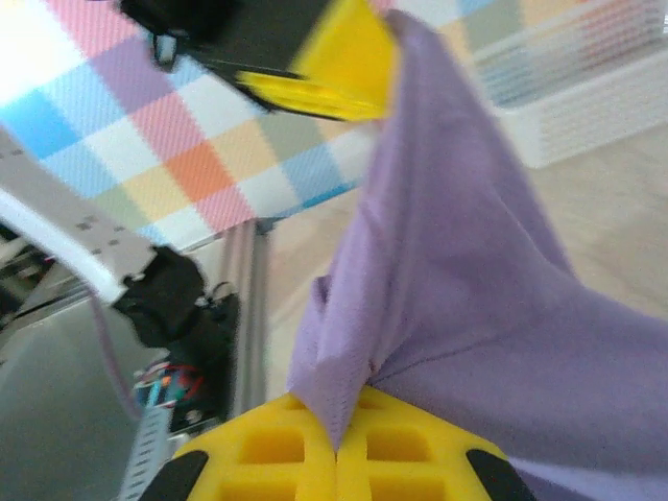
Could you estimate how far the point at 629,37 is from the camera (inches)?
23.8 inches

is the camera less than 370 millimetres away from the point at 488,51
No

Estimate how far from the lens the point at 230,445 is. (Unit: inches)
2.6 inches

